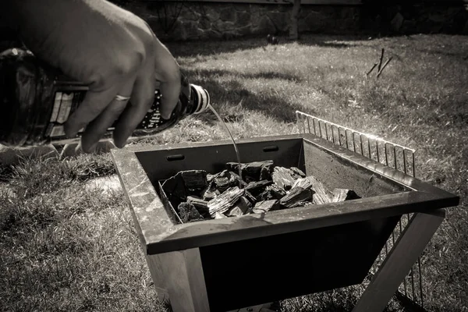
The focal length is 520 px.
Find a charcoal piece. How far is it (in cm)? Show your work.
Pixel: (250, 169)
Edge pixels: (228, 169), (272, 166)
Apparent size = √((272 - 228)² + (169 - 166)²) = 44 px
Real size ≈ 8.0 cm
Distance from the camera = focal length × real size / apparent size = 520 × 8.0 / 44 = 94.5 cm
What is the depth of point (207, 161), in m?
0.962
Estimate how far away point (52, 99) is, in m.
0.624
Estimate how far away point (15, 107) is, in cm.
61.3
